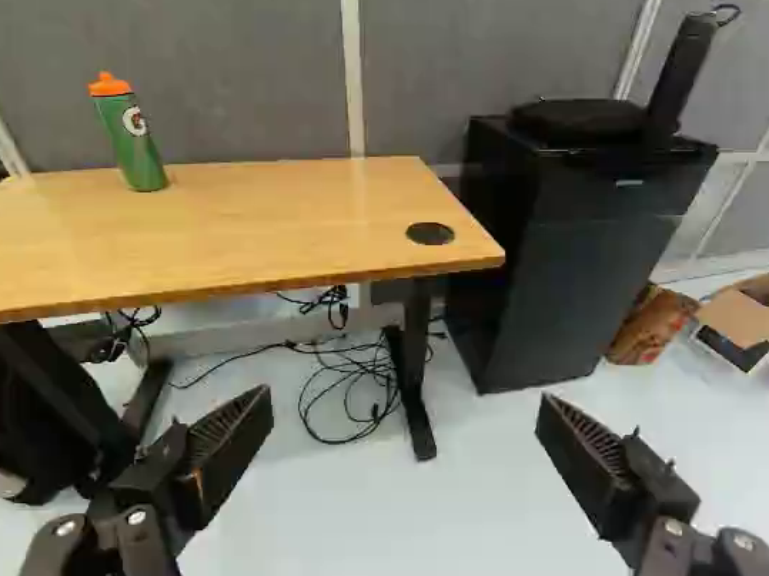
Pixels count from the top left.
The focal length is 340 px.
Which way should I slide the crop box to centre the brown bag seen at (644, 324), right or left?
Options: left | right
right
Sliding the bottle seen at (134, 141) straight sideways out of the frame, which way is the shorter trip, left or right?
Options: right | left
left
